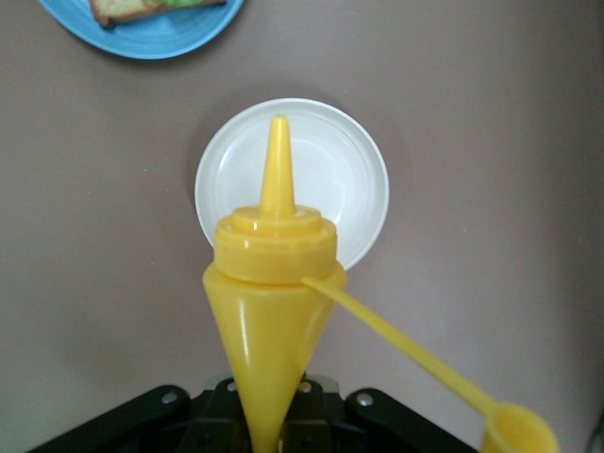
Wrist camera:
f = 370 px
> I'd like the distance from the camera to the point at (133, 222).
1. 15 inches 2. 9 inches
1
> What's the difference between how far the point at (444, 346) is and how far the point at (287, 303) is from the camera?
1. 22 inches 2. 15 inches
2
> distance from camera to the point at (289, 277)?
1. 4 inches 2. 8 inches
1
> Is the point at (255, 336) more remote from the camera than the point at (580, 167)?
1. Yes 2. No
2
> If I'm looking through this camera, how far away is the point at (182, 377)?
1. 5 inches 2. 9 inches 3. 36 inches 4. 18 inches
4
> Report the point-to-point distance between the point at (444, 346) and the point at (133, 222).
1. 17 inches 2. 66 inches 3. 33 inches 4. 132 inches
1
